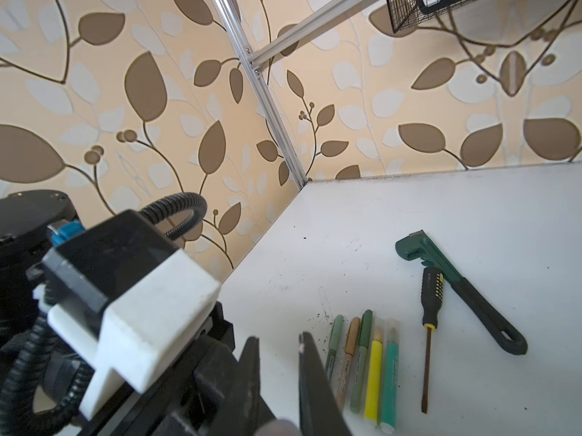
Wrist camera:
For this photo, is the spot at pixel column 478, row 364 or the black-handled screwdriver near column 431, row 302 closer to the camera?
spot at pixel column 478, row 364

For this photo, is the spot at pixel column 14, row 88 or the spot at pixel column 93, row 301 closer to the camera?
spot at pixel column 93, row 301

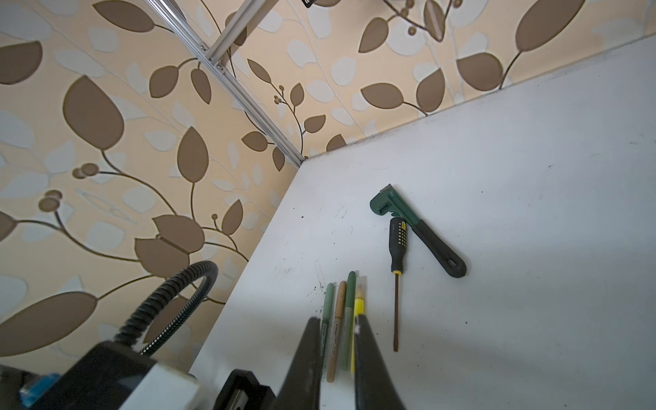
For this photo, is the spot at pixel column 274, row 50 or the screwdriver near column 396, row 270 closer to the camera?
screwdriver near column 396, row 270

For this photo, is the spot at pixel column 196, row 388 or the green wrench near column 415, row 227 closer to the camera?
spot at pixel column 196, row 388

